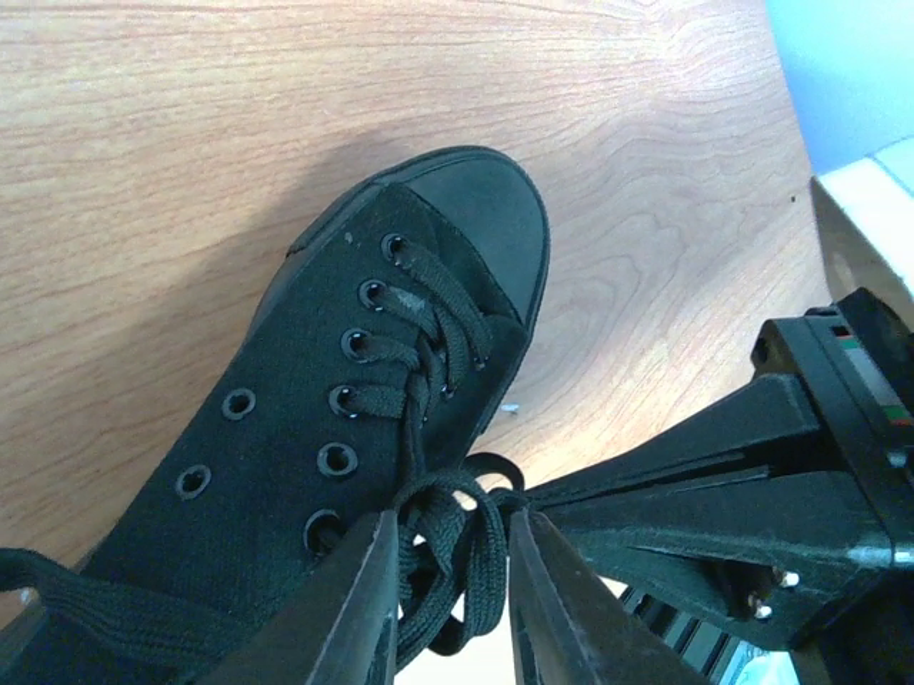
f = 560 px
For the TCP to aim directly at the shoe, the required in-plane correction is 0.021 meters to the left and 0.004 meters up.
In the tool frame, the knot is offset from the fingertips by 0.001 meters to the right, 0.021 meters down and 0.017 meters forward.
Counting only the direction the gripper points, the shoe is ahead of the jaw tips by 0.061 meters.
